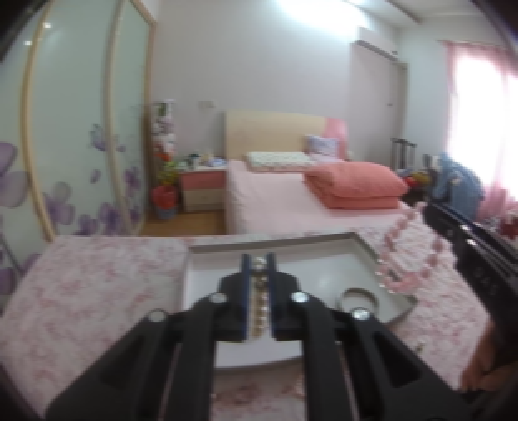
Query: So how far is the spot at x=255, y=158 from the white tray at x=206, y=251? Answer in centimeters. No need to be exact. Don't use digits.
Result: one hundred seventy-one centimetres
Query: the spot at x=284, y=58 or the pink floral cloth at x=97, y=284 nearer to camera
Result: the pink floral cloth at x=97, y=284
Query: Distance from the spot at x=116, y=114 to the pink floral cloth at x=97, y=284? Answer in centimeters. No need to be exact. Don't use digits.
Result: one hundred fifty centimetres
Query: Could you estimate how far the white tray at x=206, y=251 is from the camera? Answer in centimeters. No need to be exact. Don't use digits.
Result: thirty-three centimetres
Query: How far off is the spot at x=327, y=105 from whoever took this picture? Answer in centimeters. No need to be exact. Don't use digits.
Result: two hundred eleven centimetres
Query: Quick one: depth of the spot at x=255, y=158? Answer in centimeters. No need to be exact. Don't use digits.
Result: one hundred ninety-three centimetres
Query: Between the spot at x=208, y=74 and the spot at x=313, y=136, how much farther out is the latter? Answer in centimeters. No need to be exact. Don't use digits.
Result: thirty-seven centimetres
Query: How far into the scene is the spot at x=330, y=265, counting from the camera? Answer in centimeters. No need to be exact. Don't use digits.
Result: thirty-four centimetres
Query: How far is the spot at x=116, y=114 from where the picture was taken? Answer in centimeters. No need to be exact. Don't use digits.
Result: one hundred thirteen centimetres
